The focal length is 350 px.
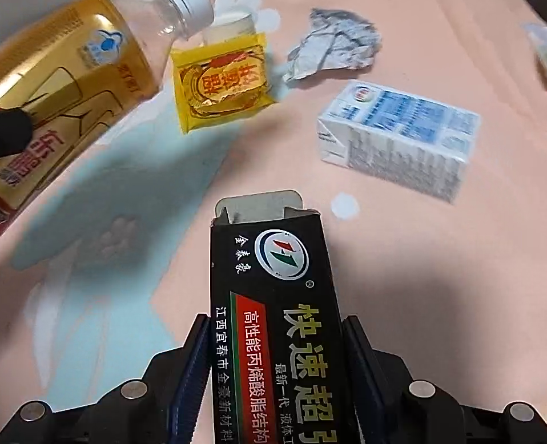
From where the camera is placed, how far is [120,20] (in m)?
0.117

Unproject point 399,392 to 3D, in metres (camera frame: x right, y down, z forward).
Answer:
(0.032, 0.043, 0.077)

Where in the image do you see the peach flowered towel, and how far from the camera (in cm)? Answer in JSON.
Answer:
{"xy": [533, 276], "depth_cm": 17.0}

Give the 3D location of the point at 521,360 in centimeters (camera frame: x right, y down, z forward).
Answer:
(13.2, 7.2, 14.2)

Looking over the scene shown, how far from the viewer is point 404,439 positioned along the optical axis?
0.063 meters

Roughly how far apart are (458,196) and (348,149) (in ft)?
0.279

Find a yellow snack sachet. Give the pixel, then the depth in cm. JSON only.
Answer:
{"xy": [221, 88], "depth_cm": 30.0}

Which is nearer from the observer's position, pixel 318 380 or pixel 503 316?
pixel 318 380

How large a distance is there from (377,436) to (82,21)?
0.173 metres

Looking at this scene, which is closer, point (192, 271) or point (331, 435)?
point (331, 435)

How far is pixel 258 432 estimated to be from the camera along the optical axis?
88mm

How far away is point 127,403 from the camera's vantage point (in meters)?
0.071

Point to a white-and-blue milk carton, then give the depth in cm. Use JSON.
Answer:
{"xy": [401, 139], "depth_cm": 21.2}

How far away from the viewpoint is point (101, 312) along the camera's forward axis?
0.210 meters

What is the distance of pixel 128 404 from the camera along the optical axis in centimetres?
7.0

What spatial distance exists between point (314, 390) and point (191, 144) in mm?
263

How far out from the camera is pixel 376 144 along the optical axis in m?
0.224

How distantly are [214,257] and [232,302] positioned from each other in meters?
0.021

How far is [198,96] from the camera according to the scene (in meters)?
0.299

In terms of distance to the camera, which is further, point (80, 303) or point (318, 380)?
point (80, 303)
